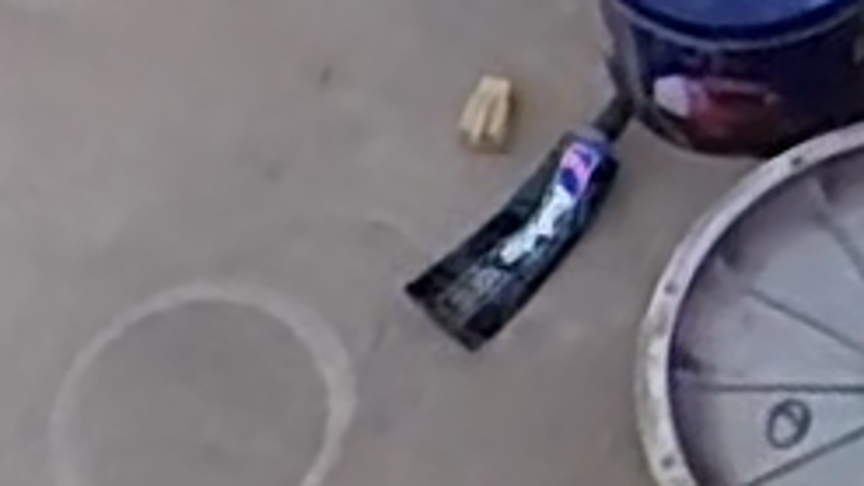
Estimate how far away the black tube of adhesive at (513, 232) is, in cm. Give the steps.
Endpoints: (420, 310), (628, 111)
True size ≈ 11.8 cm
Size in the image = √((628 - 420)² + (310 - 111)²) = 288 px
Focal length ≈ 2300 px
Distance = focal length × true size / size in the image = 2300 × 11.8 / 288 = 94.2 cm
